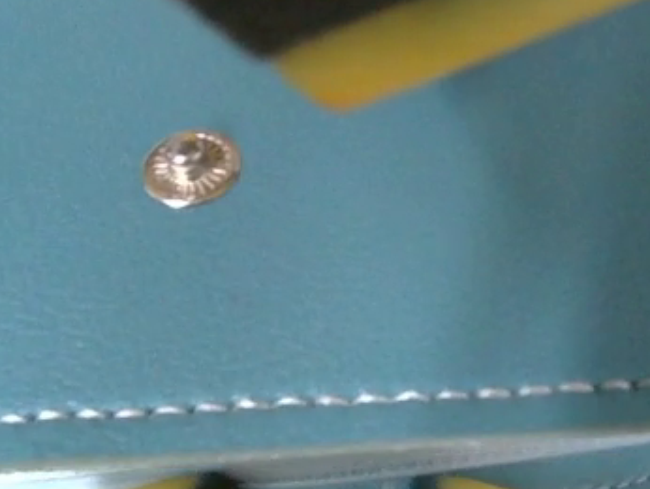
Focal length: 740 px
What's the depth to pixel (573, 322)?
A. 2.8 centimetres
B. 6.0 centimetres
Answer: B
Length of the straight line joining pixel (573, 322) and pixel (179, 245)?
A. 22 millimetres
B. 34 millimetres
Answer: B
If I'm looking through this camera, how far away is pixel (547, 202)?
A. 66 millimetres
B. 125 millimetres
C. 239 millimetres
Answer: A
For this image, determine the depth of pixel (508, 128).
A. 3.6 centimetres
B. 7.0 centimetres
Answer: B
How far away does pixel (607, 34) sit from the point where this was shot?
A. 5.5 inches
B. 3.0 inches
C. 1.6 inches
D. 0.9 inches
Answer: B
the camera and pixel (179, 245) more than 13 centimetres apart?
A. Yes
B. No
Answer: B
